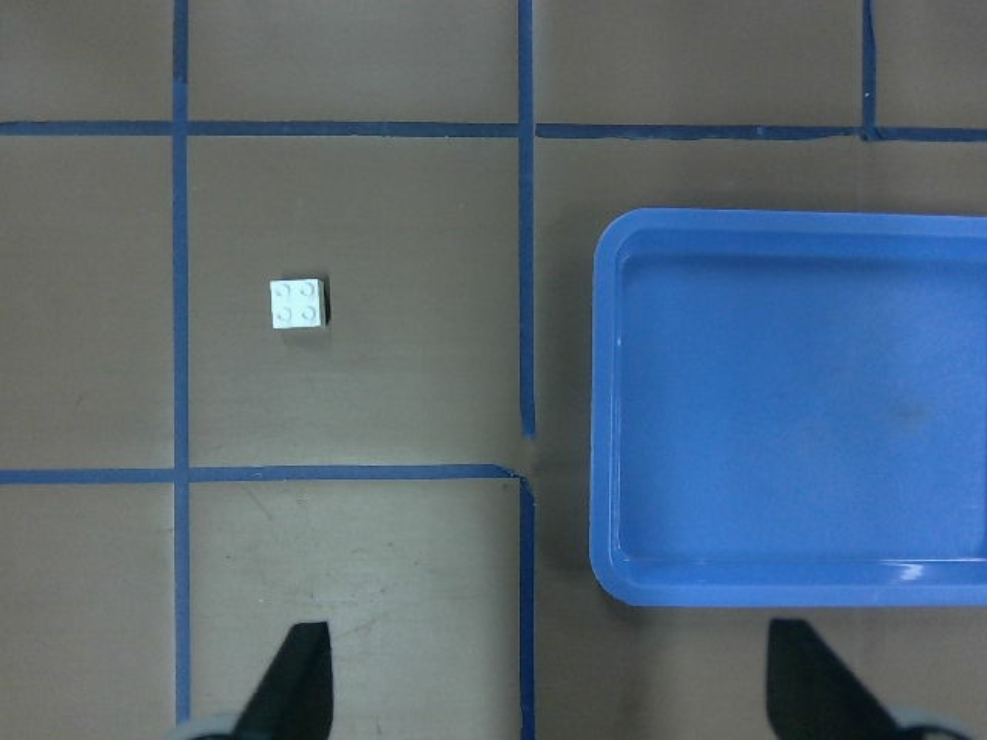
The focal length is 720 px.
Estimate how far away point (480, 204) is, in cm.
50.2
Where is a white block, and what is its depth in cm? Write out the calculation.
Location: (296, 299)
Endpoints: (272, 303), (324, 303)
Span in pixels = 324 - 272 = 52 px
Physical span: about 3.6 cm
Distance from the camera = focal length * physical span / span in pixels = 720 * 3.6 / 52 = 49.8 cm
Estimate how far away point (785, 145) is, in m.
0.509
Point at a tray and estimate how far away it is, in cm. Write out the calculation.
Location: (790, 361)
Endpoints: (788, 213), (788, 605)
Span in pixels = 605 - 213 = 392 px
Physical span: about 26.0 cm
Distance from the camera = focal length * physical span / span in pixels = 720 * 26.0 / 392 = 47.8 cm
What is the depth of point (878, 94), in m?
0.511
